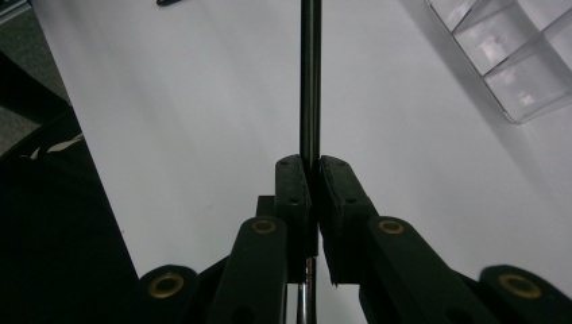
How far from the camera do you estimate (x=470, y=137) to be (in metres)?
0.214

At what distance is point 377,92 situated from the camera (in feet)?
0.744

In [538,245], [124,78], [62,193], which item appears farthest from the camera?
[62,193]

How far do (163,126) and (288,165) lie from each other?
0.182 m

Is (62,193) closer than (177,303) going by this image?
No

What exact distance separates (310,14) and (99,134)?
0.229 m

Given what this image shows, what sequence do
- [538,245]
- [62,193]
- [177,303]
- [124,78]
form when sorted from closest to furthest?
[177,303] < [538,245] < [124,78] < [62,193]

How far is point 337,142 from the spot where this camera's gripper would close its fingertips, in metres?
0.118

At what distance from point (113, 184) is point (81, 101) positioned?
8.0 centimetres

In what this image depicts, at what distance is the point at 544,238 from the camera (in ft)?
0.652

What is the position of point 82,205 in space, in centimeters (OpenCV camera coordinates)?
(-19.5, 4.3, 28.2)

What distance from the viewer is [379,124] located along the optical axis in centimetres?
22.3

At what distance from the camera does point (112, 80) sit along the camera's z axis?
251 millimetres

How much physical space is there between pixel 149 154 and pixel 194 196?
2.07 inches

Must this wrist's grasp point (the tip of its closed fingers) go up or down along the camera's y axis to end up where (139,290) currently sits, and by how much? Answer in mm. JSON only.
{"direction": "down", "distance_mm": 17}

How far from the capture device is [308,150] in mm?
90

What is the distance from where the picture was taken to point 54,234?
26.1 centimetres

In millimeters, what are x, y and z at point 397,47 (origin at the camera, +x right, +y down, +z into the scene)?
(89, -90, 231)

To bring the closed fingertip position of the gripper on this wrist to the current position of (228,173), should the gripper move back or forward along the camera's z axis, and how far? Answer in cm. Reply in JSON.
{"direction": "forward", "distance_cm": 11.6}

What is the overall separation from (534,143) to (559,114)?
29 millimetres

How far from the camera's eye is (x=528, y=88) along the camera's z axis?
0.205 m

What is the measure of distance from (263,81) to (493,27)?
17.1 cm

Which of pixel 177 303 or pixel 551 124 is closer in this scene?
pixel 177 303

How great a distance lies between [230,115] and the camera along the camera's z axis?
0.773ft

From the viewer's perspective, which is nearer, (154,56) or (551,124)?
(551,124)

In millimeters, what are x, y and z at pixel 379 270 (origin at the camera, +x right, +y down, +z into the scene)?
(20, 23, 62)

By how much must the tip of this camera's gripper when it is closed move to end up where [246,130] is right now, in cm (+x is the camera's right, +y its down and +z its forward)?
(-4.0, -3.1, 12.0)
